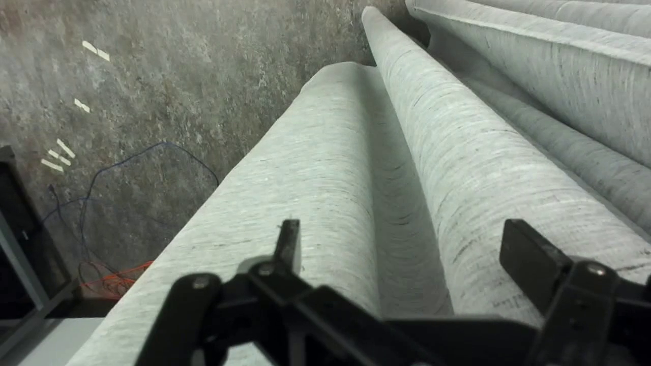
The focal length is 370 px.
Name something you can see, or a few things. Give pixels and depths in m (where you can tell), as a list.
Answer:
- mottled grey floor (152,101): 1.739 m
- thin blue cable (164,143)

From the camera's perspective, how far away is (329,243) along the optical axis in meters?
0.265

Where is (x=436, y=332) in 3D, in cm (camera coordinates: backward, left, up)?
(-9.1, -2.7, -3.6)

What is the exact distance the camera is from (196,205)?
6.305 ft

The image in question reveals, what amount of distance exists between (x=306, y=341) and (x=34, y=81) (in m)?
2.302

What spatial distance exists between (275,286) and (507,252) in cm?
10.1

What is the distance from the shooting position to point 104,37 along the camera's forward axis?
1.668 m

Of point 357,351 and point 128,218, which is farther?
point 128,218

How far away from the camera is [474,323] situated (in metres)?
0.094

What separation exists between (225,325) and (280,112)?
158.0 cm

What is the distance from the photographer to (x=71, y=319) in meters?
1.935

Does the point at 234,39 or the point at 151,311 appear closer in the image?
the point at 151,311

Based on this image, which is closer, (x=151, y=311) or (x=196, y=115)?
(x=151, y=311)

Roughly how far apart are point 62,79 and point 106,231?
83.3 cm

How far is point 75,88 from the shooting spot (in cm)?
179.5

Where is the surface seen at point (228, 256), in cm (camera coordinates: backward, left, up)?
(-27.6, 7.3, -5.4)

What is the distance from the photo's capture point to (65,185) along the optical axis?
79.97 inches

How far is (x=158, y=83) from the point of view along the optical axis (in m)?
1.698
